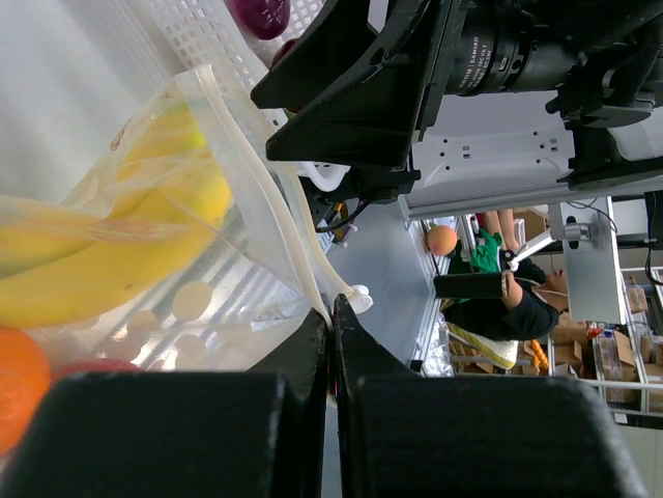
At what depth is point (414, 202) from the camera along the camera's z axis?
93.6 centimetres

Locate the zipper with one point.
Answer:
[254, 182]

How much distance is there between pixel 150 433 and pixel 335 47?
25.6cm

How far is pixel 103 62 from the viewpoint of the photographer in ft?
1.079

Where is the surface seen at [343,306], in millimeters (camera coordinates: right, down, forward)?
(3, 20, 128)

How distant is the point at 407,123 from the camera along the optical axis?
23.6 cm

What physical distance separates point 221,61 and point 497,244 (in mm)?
1342

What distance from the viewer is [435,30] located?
205 millimetres

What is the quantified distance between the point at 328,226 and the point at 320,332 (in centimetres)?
45.7

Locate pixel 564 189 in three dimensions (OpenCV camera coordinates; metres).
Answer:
(0.409, -0.097, 0.710)

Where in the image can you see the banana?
[105, 270]

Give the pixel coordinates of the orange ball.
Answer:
(16, 383)

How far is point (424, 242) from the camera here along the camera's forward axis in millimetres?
1021

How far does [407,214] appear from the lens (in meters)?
0.928

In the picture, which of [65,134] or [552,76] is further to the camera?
[65,134]

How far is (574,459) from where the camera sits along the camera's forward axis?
0.098 ft

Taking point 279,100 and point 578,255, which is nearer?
point 279,100

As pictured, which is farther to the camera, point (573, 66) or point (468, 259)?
point (468, 259)

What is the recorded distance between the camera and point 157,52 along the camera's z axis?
1.219 feet

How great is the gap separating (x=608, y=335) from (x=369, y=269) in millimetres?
4310
